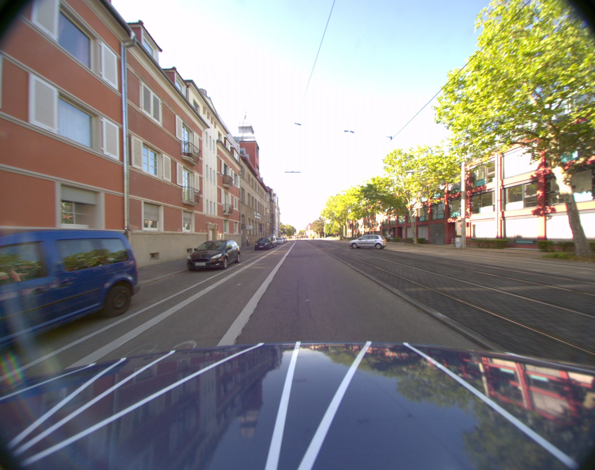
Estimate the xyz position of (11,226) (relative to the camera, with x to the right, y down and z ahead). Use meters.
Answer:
(-8.14, -0.30, 5.92)

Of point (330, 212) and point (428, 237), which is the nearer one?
point (428, 237)

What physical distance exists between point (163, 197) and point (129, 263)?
9377mm

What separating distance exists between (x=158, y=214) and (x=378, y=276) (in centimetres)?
1234

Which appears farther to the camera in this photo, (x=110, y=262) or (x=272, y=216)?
(x=272, y=216)

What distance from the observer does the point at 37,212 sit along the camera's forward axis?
649 centimetres

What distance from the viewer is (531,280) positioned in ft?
22.2

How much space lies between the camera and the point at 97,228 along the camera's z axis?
8512mm

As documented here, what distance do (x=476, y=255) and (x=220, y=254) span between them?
18904mm

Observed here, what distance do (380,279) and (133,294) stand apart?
7173mm

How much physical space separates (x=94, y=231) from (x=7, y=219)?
2661mm

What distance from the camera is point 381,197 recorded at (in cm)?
3206

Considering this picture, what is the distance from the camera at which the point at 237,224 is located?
2752cm

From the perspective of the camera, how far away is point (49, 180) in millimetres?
6794

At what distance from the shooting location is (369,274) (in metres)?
8.28

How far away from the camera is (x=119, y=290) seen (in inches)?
178

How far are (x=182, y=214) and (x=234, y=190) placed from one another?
12.1 meters

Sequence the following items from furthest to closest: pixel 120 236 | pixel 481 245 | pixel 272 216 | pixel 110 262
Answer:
pixel 272 216 → pixel 481 245 → pixel 120 236 → pixel 110 262

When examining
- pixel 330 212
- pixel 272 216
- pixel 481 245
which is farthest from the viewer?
pixel 330 212

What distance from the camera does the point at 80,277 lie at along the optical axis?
12.7 ft

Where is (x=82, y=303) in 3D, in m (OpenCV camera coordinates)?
(-3.71, 1.13, 3.59)

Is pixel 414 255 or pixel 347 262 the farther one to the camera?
pixel 414 255

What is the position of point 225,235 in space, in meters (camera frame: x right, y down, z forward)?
(-7.89, -0.23, 22.63)
